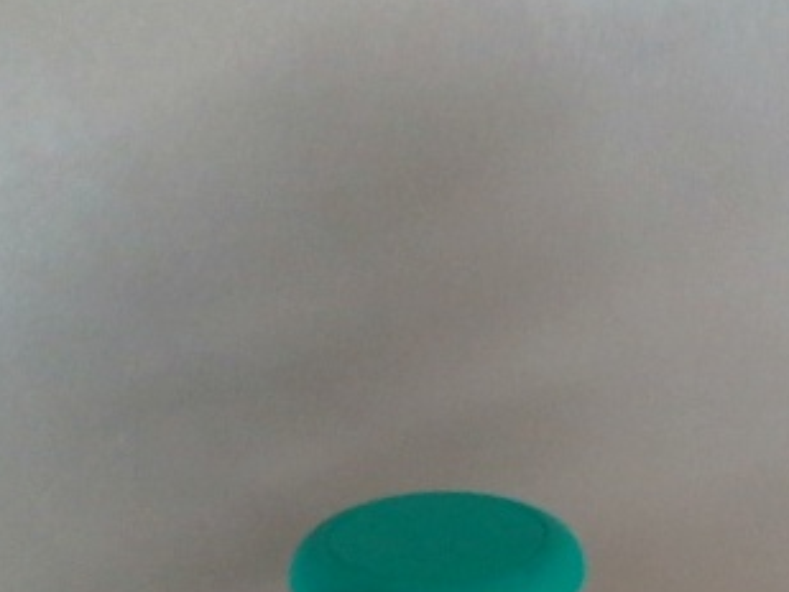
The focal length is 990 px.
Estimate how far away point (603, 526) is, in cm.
38.5
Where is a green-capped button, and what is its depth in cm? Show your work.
Location: (432, 575)
Edge pixels: (289, 575), (583, 575)
Size in the image = 583 − 289 = 294 px
Physical size ≈ 3.8 cm
Depth = focal length × physical size / size in the image = 990 × 3.8 / 294 = 12.8 cm
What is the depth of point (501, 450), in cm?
37.2
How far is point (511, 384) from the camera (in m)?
0.361
